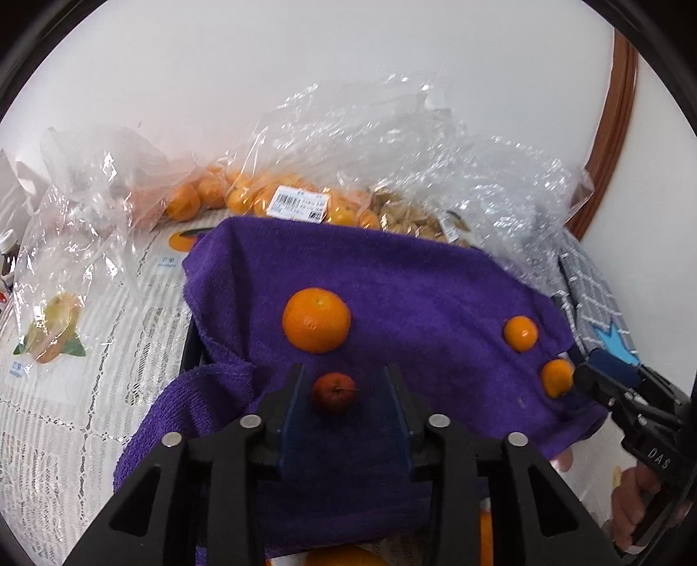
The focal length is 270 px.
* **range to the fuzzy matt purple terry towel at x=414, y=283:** 24.1cm.
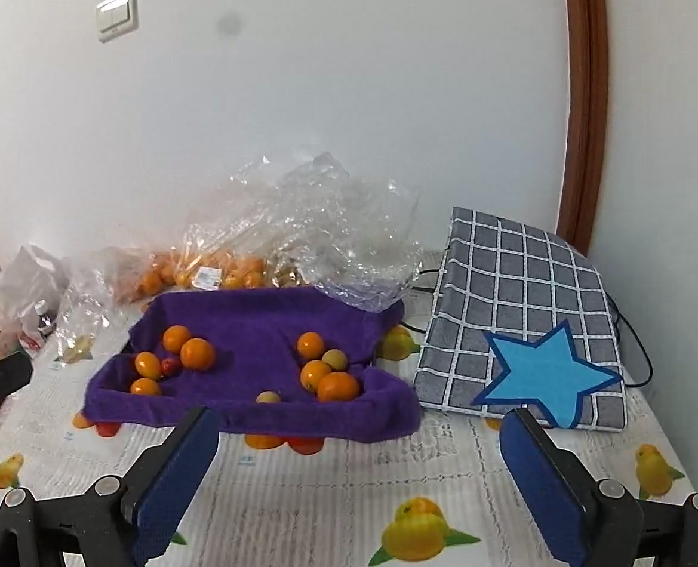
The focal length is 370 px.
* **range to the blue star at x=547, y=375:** 34.4cm.
